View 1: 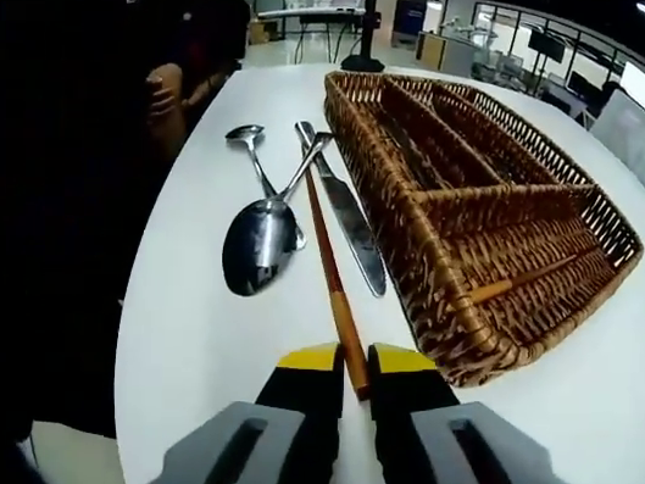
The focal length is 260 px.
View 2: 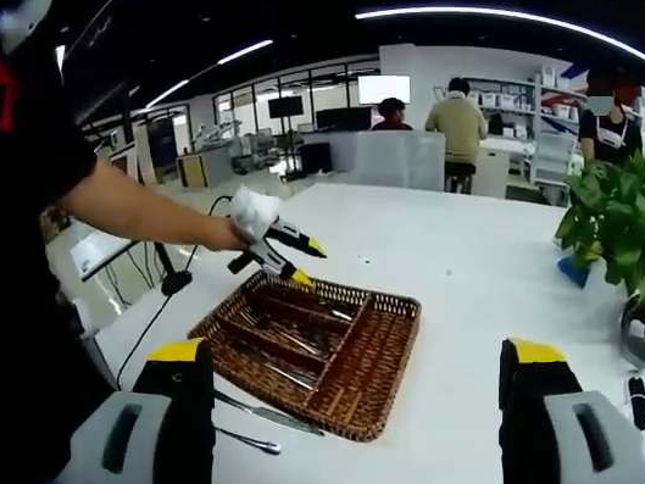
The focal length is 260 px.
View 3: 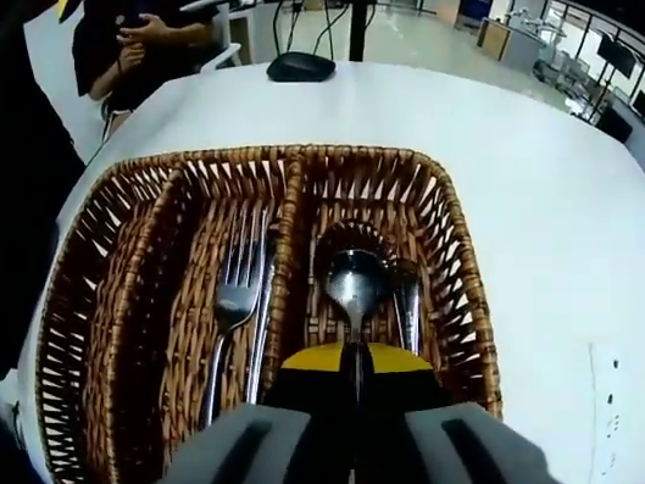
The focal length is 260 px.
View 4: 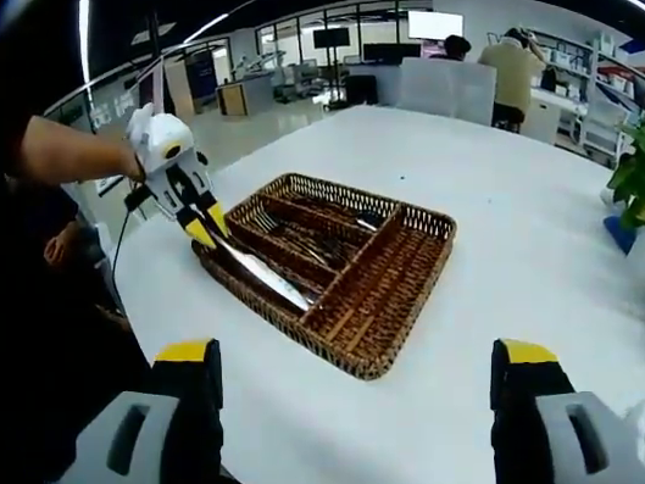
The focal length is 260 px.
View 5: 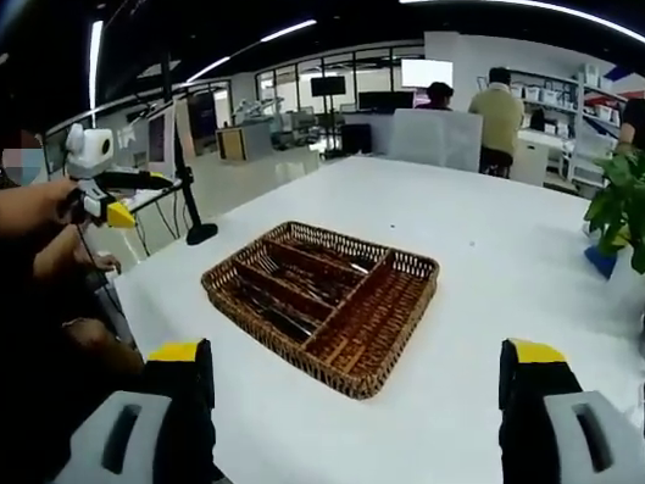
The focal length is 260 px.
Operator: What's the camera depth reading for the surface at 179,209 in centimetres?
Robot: 320.9
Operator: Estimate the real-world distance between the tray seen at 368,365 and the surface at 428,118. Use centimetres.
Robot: 110.4
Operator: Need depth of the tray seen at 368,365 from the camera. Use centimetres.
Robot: 30.5
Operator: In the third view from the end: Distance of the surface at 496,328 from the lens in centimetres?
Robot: 12.6
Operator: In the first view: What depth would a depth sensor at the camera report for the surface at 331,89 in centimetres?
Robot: 25.4
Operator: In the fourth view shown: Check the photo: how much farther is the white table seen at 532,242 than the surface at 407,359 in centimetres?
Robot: 8.2
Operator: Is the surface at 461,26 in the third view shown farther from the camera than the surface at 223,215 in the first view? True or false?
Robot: True
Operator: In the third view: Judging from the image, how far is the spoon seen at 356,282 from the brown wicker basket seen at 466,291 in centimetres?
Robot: 5.8
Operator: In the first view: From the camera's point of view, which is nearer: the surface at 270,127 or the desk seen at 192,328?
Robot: desk seen at 192,328
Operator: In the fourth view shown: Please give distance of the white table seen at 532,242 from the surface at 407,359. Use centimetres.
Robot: 30.6
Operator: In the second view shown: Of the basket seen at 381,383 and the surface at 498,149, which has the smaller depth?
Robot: basket seen at 381,383
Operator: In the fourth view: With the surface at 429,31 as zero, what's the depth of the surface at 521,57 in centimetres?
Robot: -75.5
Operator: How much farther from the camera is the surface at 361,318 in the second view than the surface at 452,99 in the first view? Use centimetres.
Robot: 14.1
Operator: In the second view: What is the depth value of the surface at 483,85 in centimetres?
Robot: 339.2
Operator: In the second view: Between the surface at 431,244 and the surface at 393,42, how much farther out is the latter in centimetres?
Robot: 318.2
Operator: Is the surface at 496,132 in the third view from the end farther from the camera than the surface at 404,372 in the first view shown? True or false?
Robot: True
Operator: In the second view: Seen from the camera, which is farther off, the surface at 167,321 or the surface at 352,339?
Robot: surface at 167,321
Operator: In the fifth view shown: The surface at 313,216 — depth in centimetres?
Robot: 70.8
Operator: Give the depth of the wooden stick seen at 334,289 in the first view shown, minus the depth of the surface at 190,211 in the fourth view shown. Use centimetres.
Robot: -16.2
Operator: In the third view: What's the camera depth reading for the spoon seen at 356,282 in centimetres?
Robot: 13.7
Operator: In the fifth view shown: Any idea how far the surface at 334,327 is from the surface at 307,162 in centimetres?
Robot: 418.8
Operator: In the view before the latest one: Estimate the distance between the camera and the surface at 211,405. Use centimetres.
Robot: 7.1
